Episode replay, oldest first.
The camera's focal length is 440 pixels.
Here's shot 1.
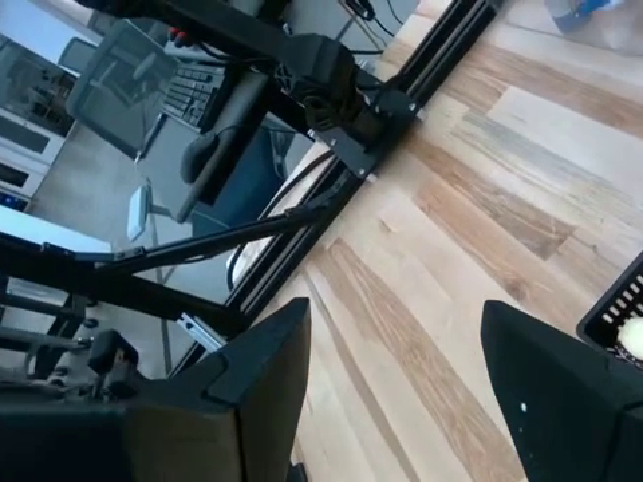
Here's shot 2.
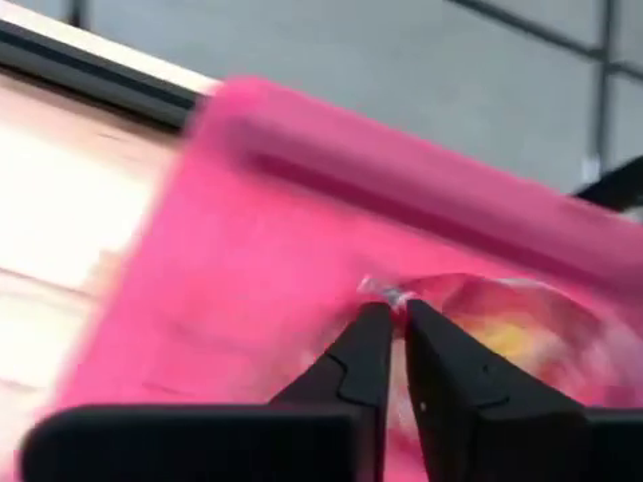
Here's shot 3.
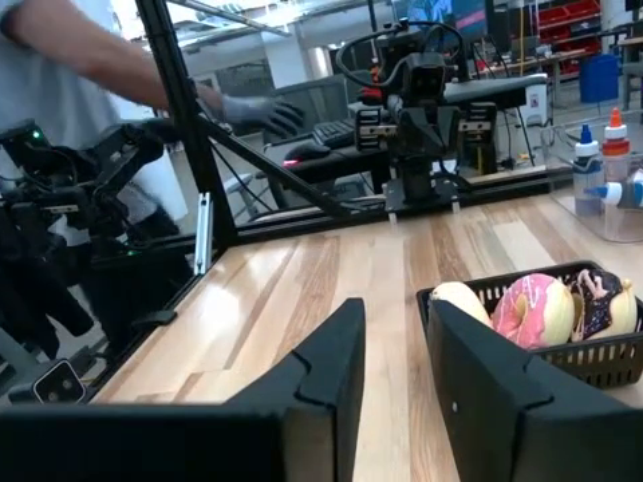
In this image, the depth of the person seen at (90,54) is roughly 0.76 m.
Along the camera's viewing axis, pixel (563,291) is 0.30 m out.
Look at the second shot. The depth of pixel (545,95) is 1.56 m.
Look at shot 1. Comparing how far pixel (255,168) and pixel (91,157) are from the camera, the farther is pixel (91,157).
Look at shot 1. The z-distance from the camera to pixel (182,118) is 1.08 m.
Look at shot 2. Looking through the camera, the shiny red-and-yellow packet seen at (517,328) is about 0.24 m away.
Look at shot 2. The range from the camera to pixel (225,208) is 0.24 m.
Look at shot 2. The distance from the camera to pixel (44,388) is 0.20 m.
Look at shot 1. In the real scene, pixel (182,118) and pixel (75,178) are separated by 4.46 m, point to point.
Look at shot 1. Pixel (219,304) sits 0.69 m from the camera.
